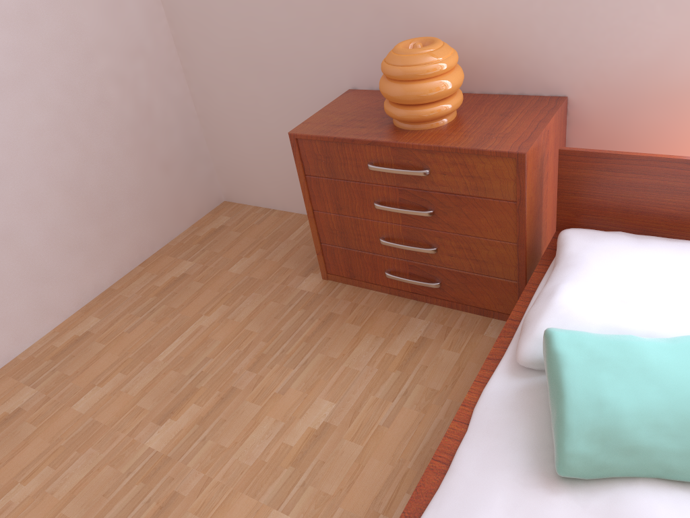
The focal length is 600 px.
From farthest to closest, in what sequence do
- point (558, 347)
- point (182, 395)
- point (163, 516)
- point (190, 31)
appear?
1. point (190, 31)
2. point (182, 395)
3. point (163, 516)
4. point (558, 347)

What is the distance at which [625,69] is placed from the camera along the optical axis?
1.75 meters

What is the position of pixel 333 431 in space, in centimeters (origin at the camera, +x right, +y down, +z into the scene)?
(-3, 50, 173)

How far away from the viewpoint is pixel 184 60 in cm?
268

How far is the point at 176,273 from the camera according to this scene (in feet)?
8.49

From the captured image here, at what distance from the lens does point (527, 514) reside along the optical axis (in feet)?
3.58

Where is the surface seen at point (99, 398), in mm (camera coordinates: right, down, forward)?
(-827, 471, 2011)

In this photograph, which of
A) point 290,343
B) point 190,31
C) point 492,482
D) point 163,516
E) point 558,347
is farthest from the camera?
point 190,31

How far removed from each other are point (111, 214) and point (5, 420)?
3.01ft

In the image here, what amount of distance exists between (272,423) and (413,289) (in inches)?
27.3

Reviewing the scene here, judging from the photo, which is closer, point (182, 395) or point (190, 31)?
point (182, 395)

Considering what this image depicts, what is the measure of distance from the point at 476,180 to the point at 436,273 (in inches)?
16.0

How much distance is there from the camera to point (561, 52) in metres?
1.82

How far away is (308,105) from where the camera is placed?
2447mm

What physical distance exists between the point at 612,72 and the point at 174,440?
1.71 metres

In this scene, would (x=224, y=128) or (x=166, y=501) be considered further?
(x=224, y=128)

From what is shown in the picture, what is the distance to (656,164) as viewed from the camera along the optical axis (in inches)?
63.2

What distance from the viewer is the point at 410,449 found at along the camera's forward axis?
64.4 inches

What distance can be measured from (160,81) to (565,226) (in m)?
1.81

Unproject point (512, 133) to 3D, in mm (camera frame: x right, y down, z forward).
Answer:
(483, -361, 1724)

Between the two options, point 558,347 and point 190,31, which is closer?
point 558,347

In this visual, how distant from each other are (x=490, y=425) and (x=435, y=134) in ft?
2.97

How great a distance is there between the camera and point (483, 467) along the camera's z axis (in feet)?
3.92
